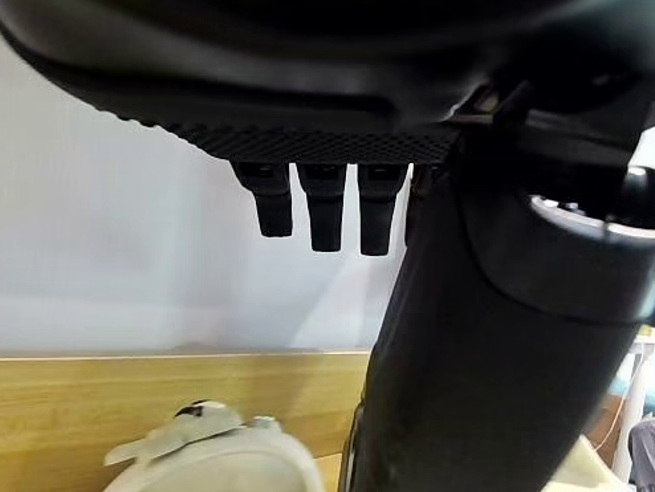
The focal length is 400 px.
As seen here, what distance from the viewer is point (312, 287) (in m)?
0.340

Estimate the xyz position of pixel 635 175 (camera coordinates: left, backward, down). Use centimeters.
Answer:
(-4.4, -5.4, -1.0)

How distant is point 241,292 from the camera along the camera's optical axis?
30.5cm

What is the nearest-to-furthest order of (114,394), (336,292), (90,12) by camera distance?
(90,12) → (114,394) → (336,292)

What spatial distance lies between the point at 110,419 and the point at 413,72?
24.7cm

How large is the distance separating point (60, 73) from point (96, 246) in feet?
0.714

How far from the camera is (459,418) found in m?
0.068

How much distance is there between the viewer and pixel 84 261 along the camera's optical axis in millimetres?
249

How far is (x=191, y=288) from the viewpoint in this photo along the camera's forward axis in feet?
0.934

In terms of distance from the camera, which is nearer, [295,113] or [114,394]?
[295,113]

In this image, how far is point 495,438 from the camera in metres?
0.068

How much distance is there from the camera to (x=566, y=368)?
5.9 centimetres

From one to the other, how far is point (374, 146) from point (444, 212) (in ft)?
0.072

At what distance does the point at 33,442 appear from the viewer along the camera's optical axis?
213 millimetres

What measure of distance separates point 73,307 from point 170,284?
0.052m

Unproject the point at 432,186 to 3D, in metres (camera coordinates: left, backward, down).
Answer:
(-0.018, -0.065, -0.010)

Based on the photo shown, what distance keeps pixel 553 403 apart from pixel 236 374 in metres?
0.227

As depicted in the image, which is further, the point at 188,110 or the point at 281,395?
the point at 281,395

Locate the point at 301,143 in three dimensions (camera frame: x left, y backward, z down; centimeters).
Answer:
(0.5, -7.6, -1.9)

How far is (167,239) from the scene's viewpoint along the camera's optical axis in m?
0.272

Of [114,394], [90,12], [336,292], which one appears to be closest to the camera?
[90,12]

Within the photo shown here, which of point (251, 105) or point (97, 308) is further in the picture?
point (97, 308)

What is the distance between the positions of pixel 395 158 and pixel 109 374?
21.3 centimetres
